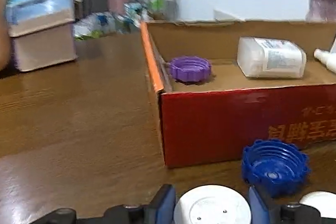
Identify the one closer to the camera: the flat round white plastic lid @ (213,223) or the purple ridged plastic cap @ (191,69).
the flat round white plastic lid
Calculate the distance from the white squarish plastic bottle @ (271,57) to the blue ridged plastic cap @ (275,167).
20.4 centimeters
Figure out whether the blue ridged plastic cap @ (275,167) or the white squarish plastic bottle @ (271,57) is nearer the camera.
the blue ridged plastic cap
